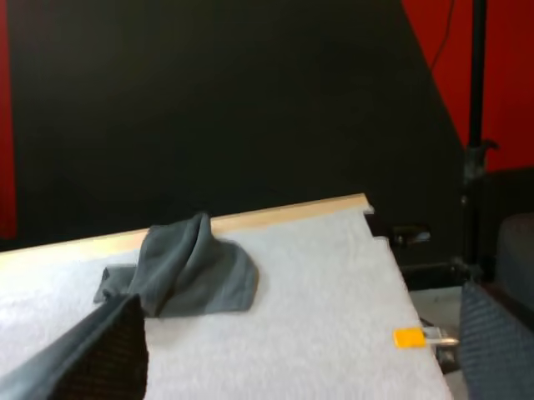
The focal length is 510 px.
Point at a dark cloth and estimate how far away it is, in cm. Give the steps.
Position in the image: (189, 272)
Endpoints: (102, 274), (250, 259)
Size in the image = sqrt((250 - 102)**2 + (274 - 259)**2) = 149 px
Real size ~ 22.1 cm
Distance = focal length * real size / size in the image = 510 * 22.1 / 149 = 75.6 cm
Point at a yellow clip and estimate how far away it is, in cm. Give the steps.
Position in the image: (406, 337)
Endpoints: (394, 338), (424, 337)
Size in the image = sqrt((424 - 394)**2 + (338 - 337)**2) = 30 px
Real size ~ 3.4 cm
Distance = focal length * real size / size in the image = 510 * 3.4 / 30 = 57.8 cm
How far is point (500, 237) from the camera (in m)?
1.114
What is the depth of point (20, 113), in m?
1.328
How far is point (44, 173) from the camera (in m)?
1.400
